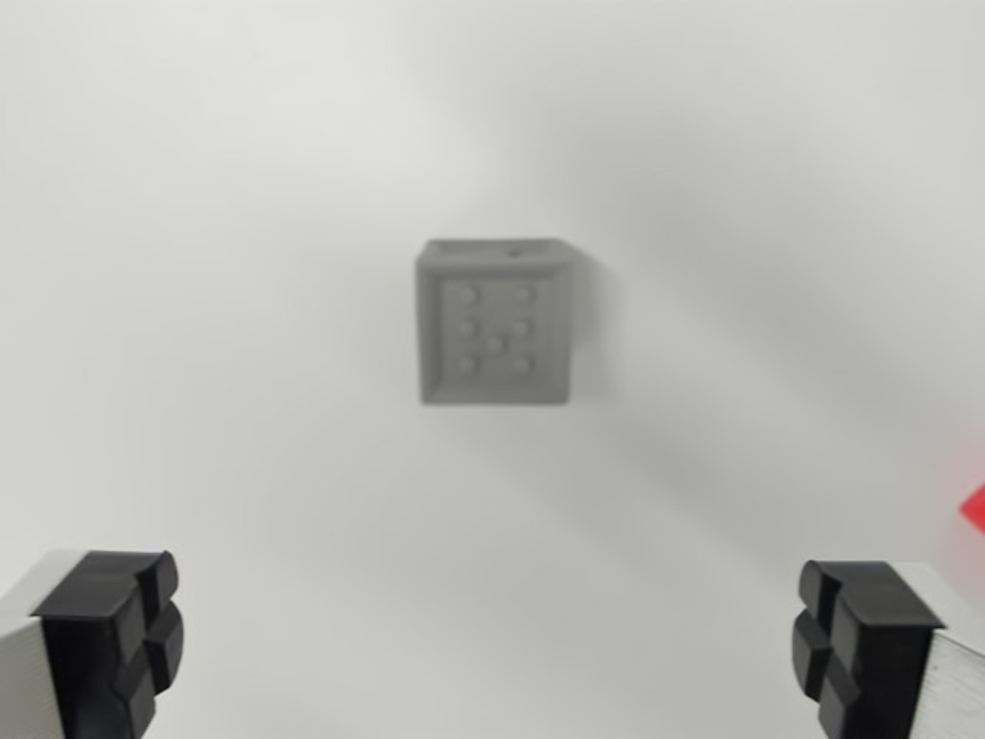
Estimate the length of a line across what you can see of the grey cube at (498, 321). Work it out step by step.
Real span ≈ 5.3 cm
Opposite edges: (419, 321), (570, 321)
Span in the image = 570 − 419 = 151 px
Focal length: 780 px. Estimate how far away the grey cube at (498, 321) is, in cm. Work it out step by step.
Distance from the camera = focal length × real span / span in the image = 780 × 5.3 / 151 = 27.4 cm
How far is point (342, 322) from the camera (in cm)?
32.8
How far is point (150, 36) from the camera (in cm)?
29.8
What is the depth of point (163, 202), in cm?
31.5
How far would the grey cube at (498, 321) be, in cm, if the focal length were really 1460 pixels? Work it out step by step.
Distance from the camera = focal length × real span / span in the image = 1460 × 5.3 / 151 = 51.2 cm
